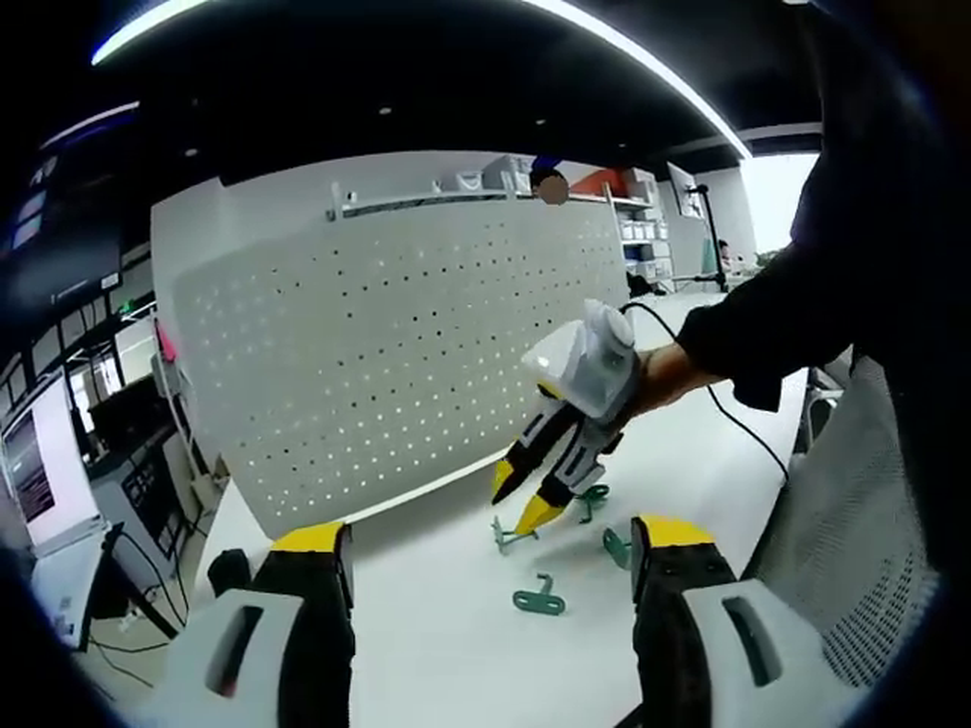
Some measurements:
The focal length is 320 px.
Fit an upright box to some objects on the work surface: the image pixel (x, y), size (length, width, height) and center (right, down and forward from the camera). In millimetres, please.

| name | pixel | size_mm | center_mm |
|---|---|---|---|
| green metal hook | [543, 602] | [41, 38, 19] | [51, 194, 214] |

